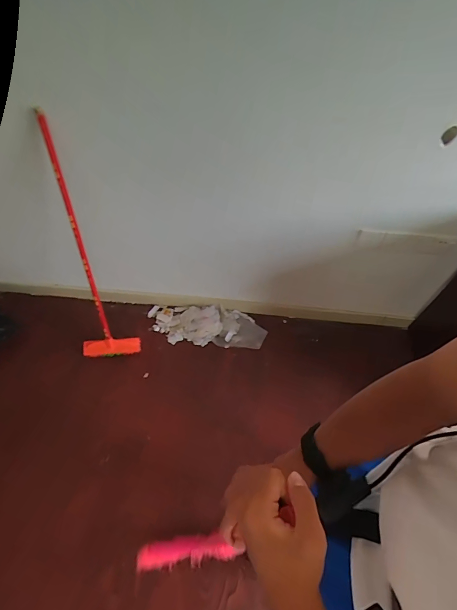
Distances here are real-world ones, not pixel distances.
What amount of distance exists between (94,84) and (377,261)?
1.079 metres

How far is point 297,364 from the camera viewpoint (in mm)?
1599

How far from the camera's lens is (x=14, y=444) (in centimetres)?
138.9

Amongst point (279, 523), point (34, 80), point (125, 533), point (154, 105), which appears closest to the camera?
point (279, 523)

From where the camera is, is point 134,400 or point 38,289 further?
point 38,289

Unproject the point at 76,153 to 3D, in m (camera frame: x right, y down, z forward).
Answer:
(-0.500, -0.499, 1.140)

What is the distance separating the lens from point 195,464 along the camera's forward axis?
4.670 feet

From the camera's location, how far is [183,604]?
3.514 ft

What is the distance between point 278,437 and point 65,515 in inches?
34.26

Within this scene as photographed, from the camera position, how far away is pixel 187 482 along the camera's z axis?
1.384 m

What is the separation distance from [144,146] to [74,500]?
1251 mm

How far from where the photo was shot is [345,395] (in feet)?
5.211

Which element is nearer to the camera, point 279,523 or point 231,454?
point 279,523

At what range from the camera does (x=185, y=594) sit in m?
1.084

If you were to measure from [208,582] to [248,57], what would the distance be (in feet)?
4.481

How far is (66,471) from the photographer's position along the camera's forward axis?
1.316 meters

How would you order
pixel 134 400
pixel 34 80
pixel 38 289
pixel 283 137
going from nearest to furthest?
pixel 283 137 → pixel 34 80 → pixel 134 400 → pixel 38 289

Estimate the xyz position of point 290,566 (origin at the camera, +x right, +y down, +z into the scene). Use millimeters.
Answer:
(50, 212, 282)

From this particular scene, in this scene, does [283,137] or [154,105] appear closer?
[283,137]

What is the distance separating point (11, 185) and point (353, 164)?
3.937ft

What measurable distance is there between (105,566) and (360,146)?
147.2 centimetres

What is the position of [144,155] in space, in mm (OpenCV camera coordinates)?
(-260, -460, 1065)

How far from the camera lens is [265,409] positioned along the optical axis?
5.075ft
